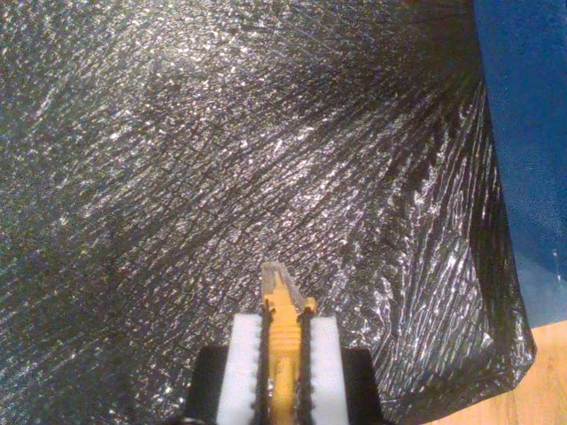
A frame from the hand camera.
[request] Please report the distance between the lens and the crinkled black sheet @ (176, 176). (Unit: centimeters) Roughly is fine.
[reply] roughly 31 centimeters
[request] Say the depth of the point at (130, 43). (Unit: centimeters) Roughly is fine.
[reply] roughly 30 centimeters
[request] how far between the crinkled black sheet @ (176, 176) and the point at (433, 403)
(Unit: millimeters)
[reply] roughly 207 millimeters
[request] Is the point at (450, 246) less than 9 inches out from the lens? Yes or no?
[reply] no
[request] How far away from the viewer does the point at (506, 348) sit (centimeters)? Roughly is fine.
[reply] roughly 34 centimeters
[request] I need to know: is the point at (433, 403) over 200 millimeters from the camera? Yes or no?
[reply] yes
